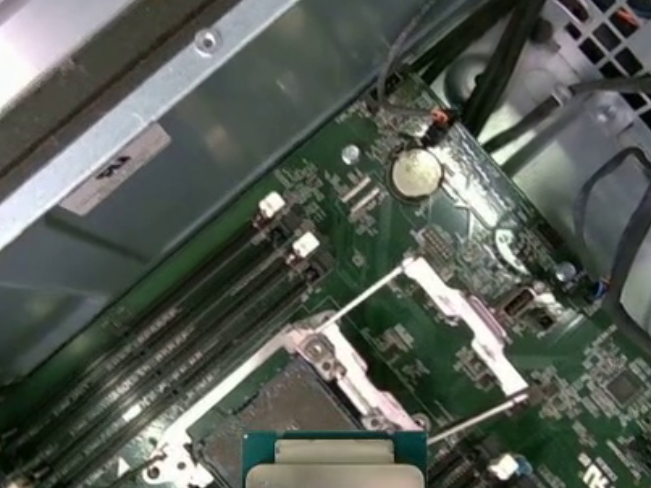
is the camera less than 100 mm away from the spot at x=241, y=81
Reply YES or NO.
NO
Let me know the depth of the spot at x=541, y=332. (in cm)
26.5
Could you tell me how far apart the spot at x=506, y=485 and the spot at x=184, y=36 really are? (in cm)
21.0
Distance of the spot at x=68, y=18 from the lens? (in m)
0.289
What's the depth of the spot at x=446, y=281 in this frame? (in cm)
26.6
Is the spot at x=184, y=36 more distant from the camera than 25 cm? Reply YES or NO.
NO
